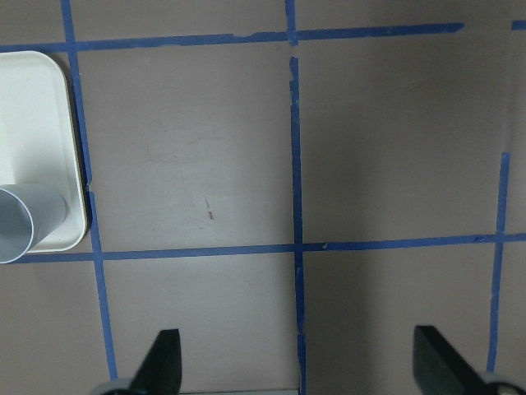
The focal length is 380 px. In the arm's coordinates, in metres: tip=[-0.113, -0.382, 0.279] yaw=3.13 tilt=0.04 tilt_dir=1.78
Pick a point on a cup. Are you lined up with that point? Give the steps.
Cup: pixel (31, 207)
Where the gripper would land: (275, 210)
Offset right in the image ≈ -0.238 m
Offset up in the image ≈ 0.022 m
Image right, in the arm's axes = (cos(yaw), sin(yaw)) = (cos(3.13), sin(3.13)) = (-1.000, 0.012)
Image up, in the arm's axes = (-sin(yaw), cos(yaw)) = (-0.012, -1.000)
Move = offset right * image right + offset up * image up = -0.238 * (-1.000, 0.012) + 0.022 * (-0.012, -1.000) = (0.238, -0.025) m
Target = tip + move = (-0.113, -0.382) + (0.238, -0.025) = (0.125, -0.407) m
Distance to move = sqrt(0.238^2 + (-0.025)^2) = 0.239 m
Lined up (within 0.02 m)? 0.239 >= 0.02, so no
